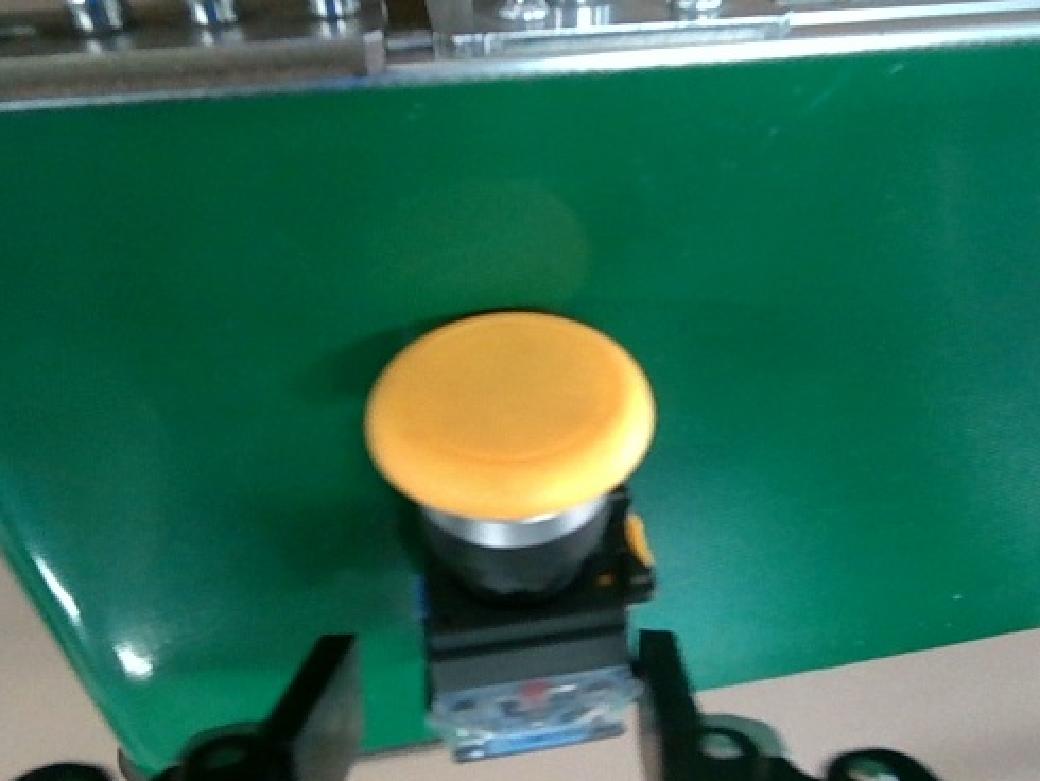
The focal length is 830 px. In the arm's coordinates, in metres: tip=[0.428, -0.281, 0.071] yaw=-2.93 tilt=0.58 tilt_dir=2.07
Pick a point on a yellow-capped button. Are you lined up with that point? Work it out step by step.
Yellow-capped button: at (512, 417)
Spot straight below the gripper: (498, 674)
Error right in the image ~ 0.004 m
Error up in the image ~ 0.073 m
Image right, in the arm's axes = (cos(yaw), sin(yaw)) = (cos(-2.93), sin(-2.93)) = (-0.978, -0.210)
Image up, in the arm's axes = (-sin(yaw), cos(yaw)) = (0.210, -0.978)
Move = error right * image right + error up * image up = 0.004 * (-0.978, -0.210) + 0.073 * (0.210, -0.978) = (0.011, -0.072) m
Goal = tip + move = (0.428, -0.281) + (0.011, -0.072) = (0.439, -0.353) m
Distance to move = sqrt(0.011**2 + (-0.072)**2) = 0.073 m
Lined up (within 0.02 m)? 0.073 >= 0.02, so no
